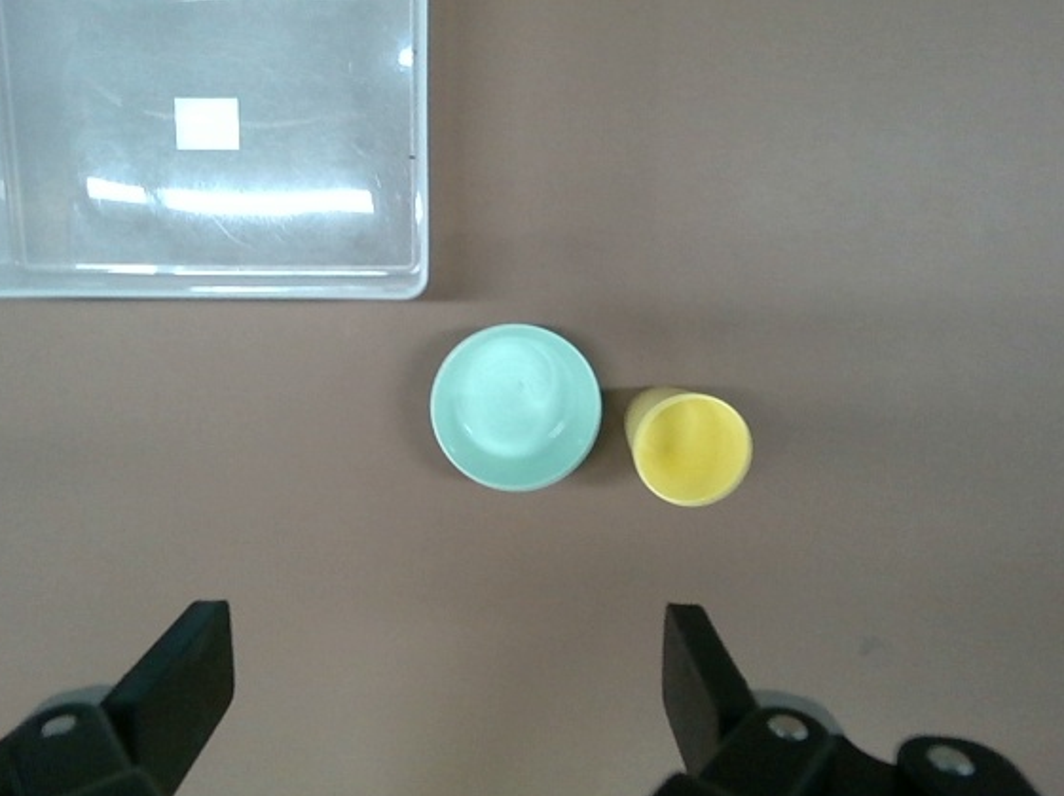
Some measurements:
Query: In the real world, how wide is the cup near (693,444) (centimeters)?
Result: 8.0cm
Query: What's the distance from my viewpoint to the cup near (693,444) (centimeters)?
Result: 52.1cm
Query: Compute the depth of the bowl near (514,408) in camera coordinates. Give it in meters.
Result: 0.552m
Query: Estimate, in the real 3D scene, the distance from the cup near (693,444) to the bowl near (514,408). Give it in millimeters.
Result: 132mm
